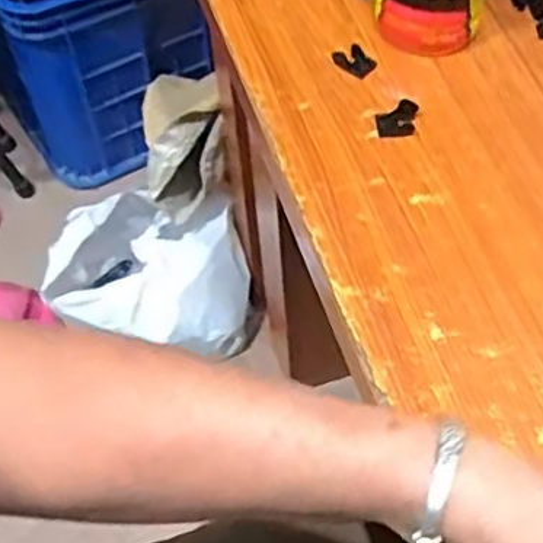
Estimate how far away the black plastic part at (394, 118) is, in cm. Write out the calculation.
Edge pixels: (373, 117), (416, 117)
Real span ~ 2.6 cm
Span in pixels = 416 - 373 = 43 px
Focal length ~ 830 px
Distance from the camera = focal length * real span / span in pixels = 830 * 2.6 / 43 = 50.2 cm
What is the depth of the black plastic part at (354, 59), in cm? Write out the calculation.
Edge pixels: (335, 50), (363, 78)
Real span ~ 2.5 cm
Span in pixels = sqrt((363 - 335)**2 + (78 - 50)**2) = 40 px
Distance from the camera = focal length * real span / span in pixels = 830 * 2.5 / 40 = 51.9 cm
